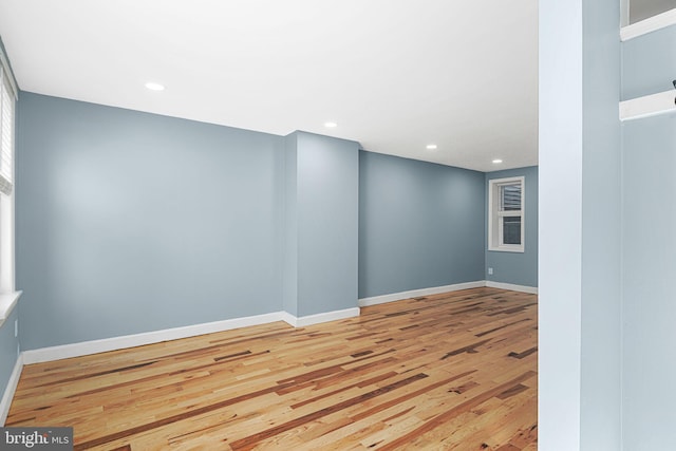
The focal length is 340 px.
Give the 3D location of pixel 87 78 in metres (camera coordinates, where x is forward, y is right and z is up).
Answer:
(2.84, -2.12, 1.24)

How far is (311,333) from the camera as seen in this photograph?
4098 millimetres

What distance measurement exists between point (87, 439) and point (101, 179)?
2.45 meters

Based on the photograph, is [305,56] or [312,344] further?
[312,344]

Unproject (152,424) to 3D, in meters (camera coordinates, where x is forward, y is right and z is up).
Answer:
(2.19, -1.21, -1.29)

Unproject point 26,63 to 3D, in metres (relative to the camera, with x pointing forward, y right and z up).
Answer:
(2.58, -2.39, 1.24)

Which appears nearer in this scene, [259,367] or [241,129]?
[259,367]

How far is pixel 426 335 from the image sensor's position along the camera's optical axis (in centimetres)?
400

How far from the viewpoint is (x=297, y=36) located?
86.2 inches

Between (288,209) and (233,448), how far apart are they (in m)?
2.96

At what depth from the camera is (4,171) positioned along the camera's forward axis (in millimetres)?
2637

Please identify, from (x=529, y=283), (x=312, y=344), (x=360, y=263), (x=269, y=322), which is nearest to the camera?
(x=312, y=344)

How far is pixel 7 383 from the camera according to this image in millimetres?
2447

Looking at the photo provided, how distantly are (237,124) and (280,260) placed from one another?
1842 millimetres

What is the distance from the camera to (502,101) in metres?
3.34

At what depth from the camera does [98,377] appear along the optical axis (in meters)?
2.87

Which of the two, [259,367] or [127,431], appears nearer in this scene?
[127,431]

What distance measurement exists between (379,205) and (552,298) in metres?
4.58

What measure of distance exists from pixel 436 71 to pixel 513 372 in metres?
2.66

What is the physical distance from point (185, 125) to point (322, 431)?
351 centimetres

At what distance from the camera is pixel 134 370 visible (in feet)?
9.91

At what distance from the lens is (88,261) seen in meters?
3.37

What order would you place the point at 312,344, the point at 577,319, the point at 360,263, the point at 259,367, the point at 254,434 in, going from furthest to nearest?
the point at 360,263 → the point at 312,344 → the point at 259,367 → the point at 254,434 → the point at 577,319
